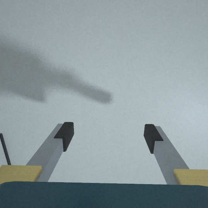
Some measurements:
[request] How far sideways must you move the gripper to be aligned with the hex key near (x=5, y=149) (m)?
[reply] 0.154 meters left
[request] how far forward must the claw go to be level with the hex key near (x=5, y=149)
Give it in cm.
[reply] 4.7 centimeters
